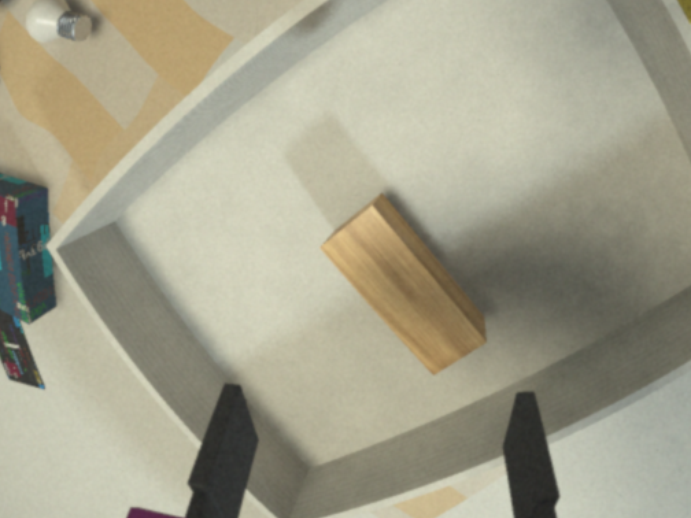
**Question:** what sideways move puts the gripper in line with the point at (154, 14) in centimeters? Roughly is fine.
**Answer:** left: 11

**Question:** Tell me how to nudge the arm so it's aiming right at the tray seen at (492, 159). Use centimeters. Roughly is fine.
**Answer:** right: 4, then up: 3

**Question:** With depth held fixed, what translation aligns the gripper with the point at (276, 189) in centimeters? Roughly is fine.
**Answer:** left: 5, then up: 1

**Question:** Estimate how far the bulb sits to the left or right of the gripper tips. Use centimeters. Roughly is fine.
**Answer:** left: 17

